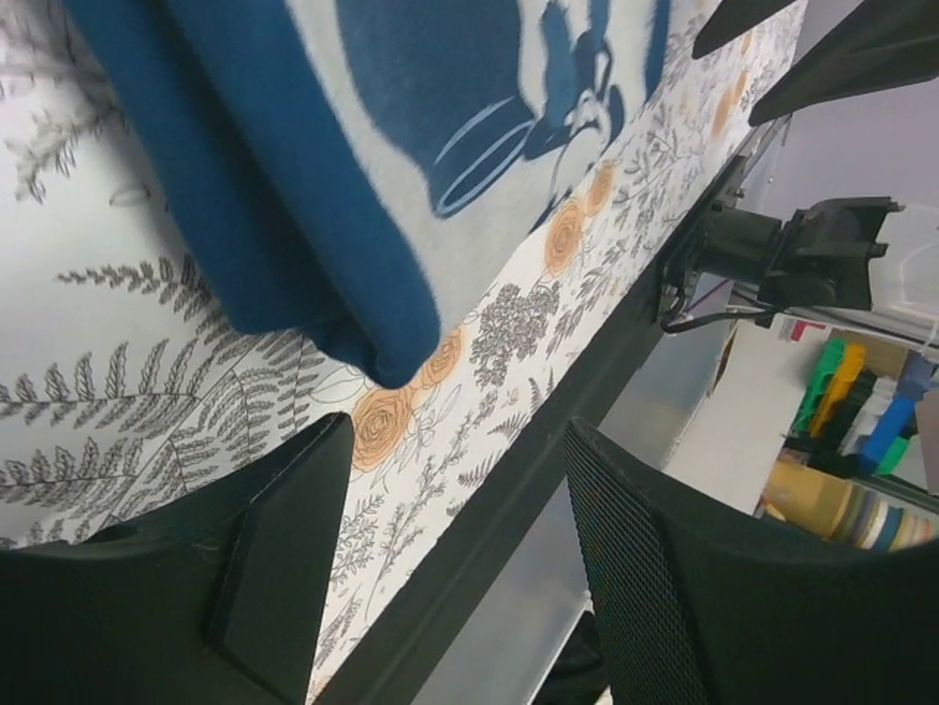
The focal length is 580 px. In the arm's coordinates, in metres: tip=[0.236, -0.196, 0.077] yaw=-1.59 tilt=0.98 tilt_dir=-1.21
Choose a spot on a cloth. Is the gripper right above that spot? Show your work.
Cloth: at (357, 154)
Going straight down, the gripper lands at: (298, 354)
Error right in the image: about -0.005 m (as if seen from straight overhead; perspective puts the point's pixel right of the landing spot)
Error up in the image: about 0.067 m
Image right, in the arm's axes = (cos(yaw), sin(yaw)) = (cos(-1.59), sin(-1.59)) = (-0.019, -1.000)
Image up, in the arm's axes = (-sin(yaw), cos(yaw)) = (1.000, -0.019)
Move = error right * image right + error up * image up = -0.005 * (-0.019, -1.000) + 0.067 * (1.000, -0.019) = (0.067, 0.004) m
Goal = tip + move = (0.236, -0.196) + (0.067, 0.004) = (0.303, -0.192) m
Distance to move = sqrt(0.067^2 + 0.004^2) = 0.067 m
Lined up (within 0.02 m)? 0.067 >= 0.02, so no
